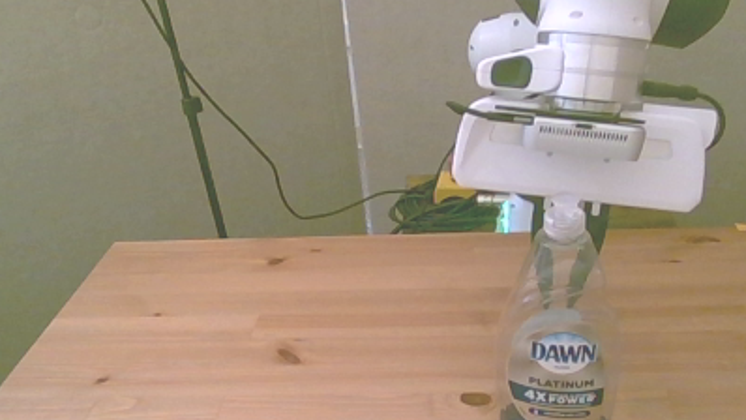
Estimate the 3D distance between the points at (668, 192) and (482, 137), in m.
0.152
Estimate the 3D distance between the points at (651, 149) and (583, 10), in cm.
11.8
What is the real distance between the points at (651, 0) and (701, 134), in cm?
10.5
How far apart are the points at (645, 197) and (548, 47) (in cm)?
13.9
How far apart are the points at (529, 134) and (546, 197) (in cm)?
5.4
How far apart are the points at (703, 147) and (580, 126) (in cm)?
9.5
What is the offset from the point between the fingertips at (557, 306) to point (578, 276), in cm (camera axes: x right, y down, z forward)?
1.4, -2.6, -2.2
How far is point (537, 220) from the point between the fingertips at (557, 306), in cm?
8.1
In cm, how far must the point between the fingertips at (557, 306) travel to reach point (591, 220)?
8.3
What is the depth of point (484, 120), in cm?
58.1
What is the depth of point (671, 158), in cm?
56.8
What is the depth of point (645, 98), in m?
0.573
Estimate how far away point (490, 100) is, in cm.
57.0
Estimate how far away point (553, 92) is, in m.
0.549
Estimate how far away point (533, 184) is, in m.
0.592
